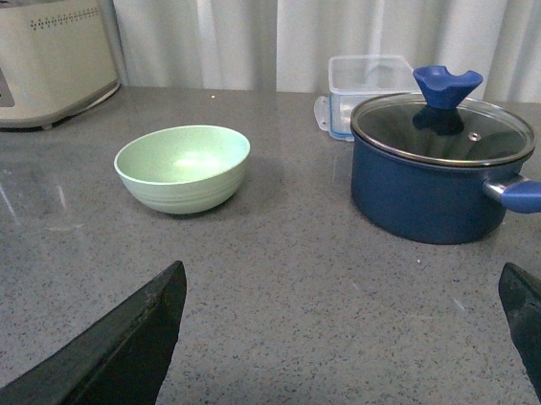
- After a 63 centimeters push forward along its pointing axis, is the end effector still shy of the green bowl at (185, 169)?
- No.
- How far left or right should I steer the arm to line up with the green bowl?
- Left: 14.3 centimeters.
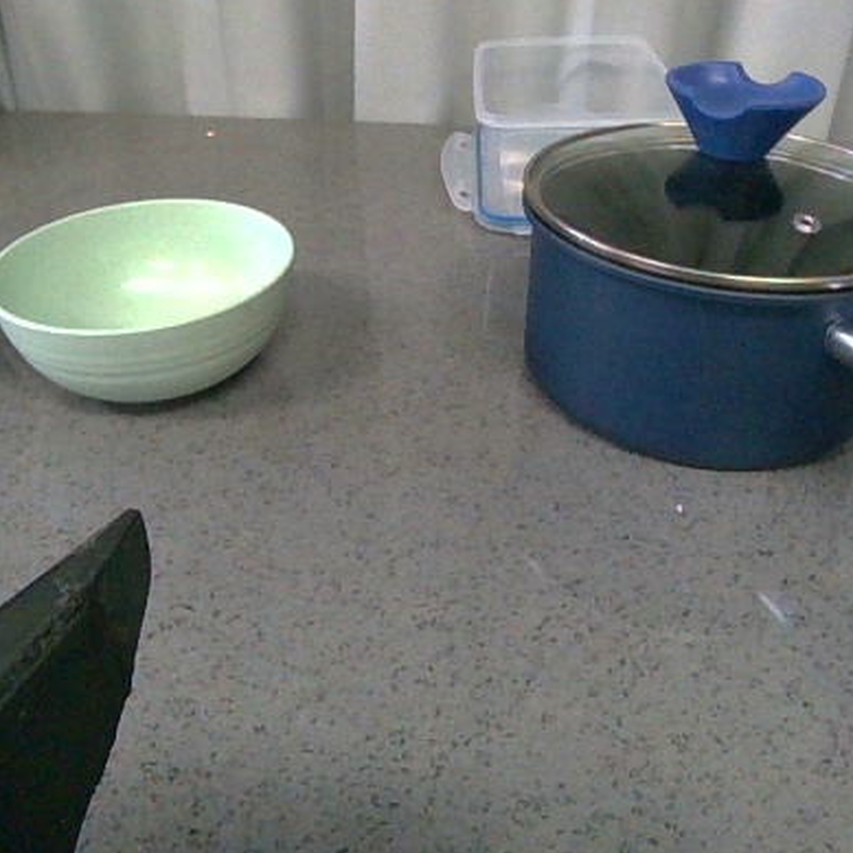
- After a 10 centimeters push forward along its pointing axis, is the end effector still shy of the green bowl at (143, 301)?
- Yes.
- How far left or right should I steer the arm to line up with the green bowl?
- Left: 14.5 centimeters.
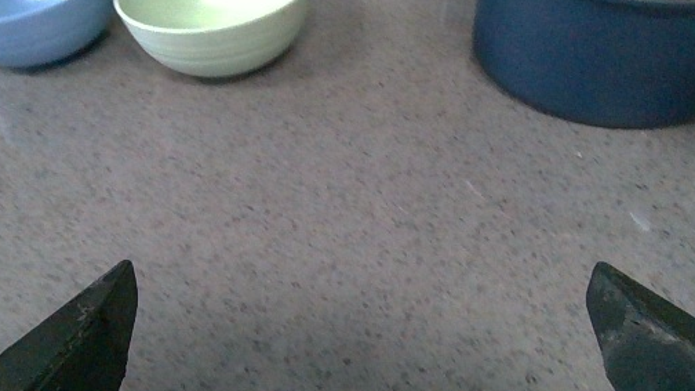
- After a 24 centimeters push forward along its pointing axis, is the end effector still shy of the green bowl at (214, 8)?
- Yes.
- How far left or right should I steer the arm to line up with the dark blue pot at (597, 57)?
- Right: 13.7 centimeters.
